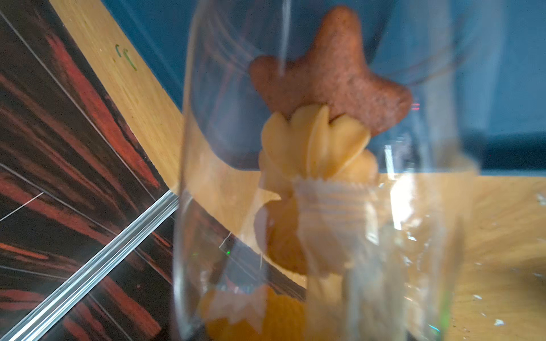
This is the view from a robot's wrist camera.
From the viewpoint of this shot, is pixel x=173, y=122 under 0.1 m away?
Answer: no
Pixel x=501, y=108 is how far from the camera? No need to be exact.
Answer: Looks like 6 cm.
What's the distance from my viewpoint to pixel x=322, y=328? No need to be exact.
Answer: About 6 cm.
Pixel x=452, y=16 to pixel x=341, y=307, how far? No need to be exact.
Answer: Somewhere around 10 cm.
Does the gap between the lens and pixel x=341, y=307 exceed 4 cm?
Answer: yes
